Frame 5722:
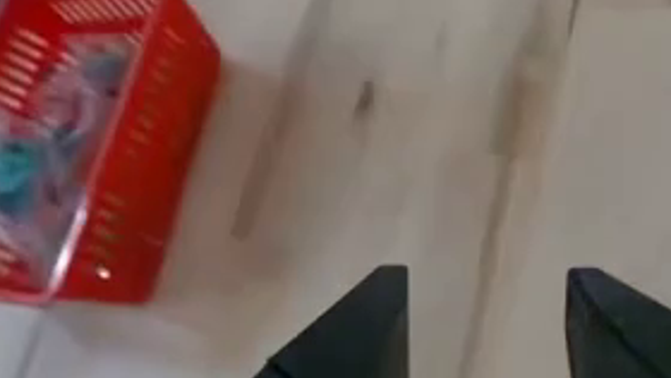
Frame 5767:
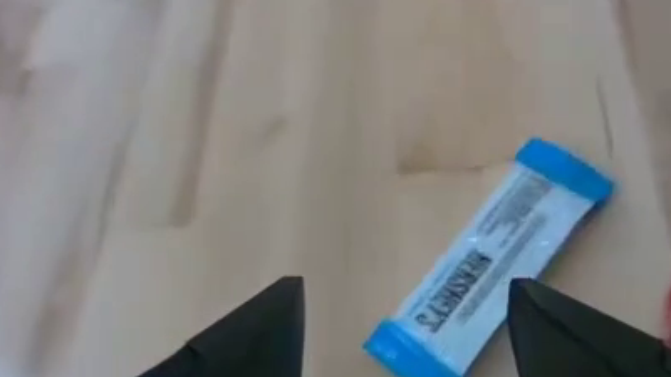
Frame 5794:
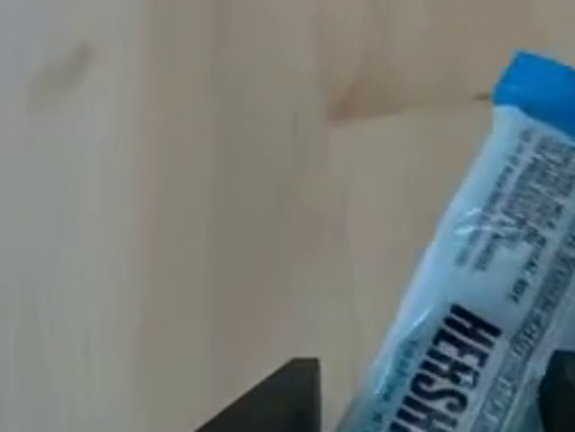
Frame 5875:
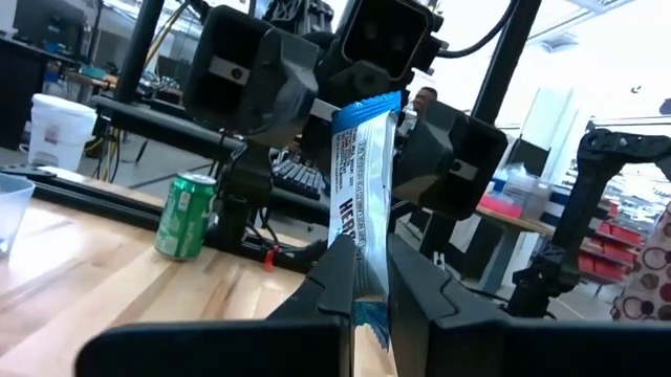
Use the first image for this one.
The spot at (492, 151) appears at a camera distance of 28.6 cm.
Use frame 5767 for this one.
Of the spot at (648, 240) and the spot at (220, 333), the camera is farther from the spot at (648, 240).
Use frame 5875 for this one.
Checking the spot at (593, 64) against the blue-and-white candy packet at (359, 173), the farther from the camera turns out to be the spot at (593, 64).
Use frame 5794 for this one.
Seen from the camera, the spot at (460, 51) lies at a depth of 12.8 cm.
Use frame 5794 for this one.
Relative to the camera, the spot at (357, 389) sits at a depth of 10.3 cm.
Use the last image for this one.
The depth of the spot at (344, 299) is 6.6 cm.
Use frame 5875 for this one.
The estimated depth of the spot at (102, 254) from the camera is 43.9 cm.
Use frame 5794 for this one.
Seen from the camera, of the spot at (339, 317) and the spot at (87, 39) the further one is the spot at (87, 39).
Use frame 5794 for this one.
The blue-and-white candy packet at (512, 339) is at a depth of 9.6 cm.
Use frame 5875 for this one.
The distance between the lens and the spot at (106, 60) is 328.4 cm.
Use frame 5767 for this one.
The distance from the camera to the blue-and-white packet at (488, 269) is 17.0 cm.
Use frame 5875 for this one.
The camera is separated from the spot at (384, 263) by 10.0 cm.
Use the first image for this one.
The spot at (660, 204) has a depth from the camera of 24.6 cm.
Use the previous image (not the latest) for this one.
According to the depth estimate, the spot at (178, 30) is 14.8 cm from the camera.
